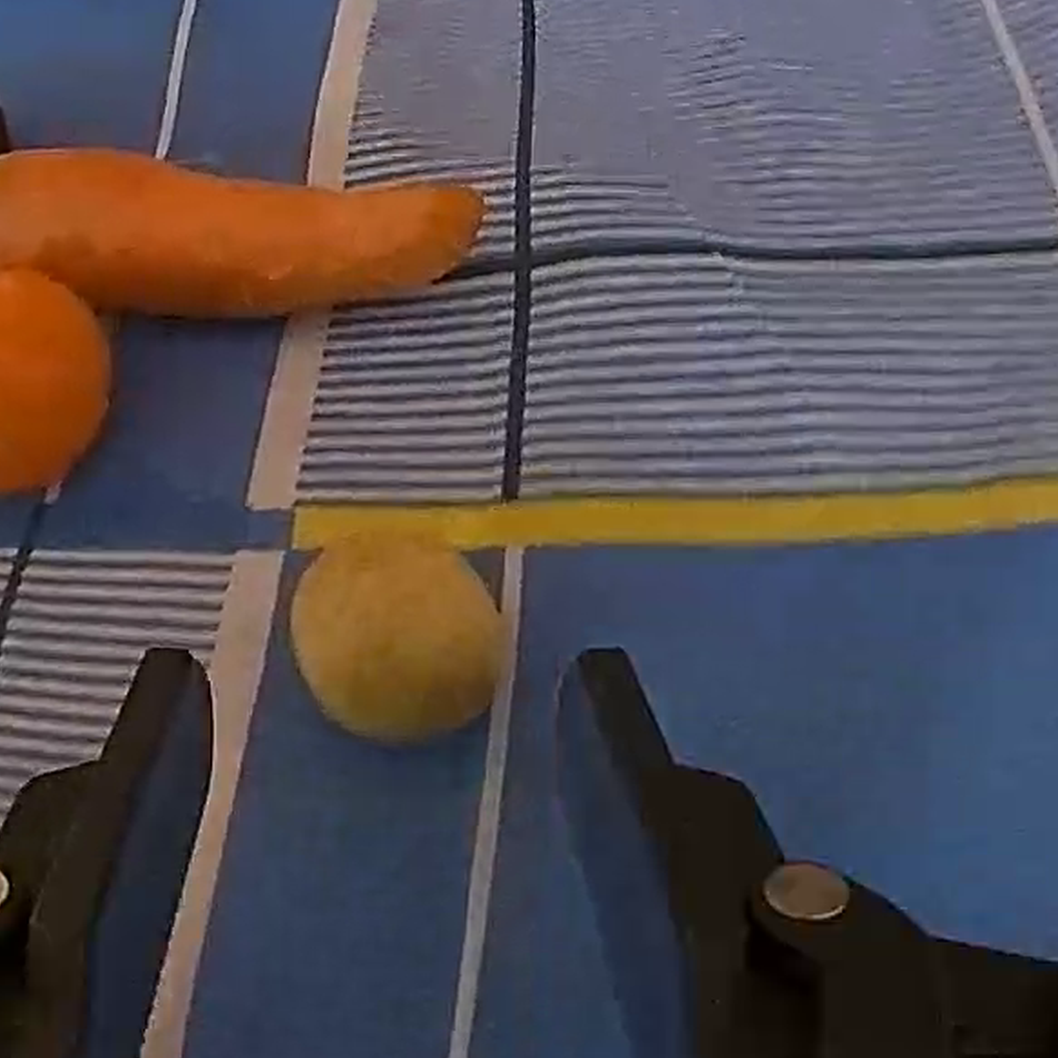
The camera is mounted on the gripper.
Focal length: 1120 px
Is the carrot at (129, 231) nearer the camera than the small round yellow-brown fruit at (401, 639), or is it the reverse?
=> the small round yellow-brown fruit
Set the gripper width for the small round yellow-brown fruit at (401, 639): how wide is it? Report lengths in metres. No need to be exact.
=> Close to 0.03 metres.
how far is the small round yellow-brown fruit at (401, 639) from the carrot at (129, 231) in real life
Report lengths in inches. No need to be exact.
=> Straight line: 3 inches.
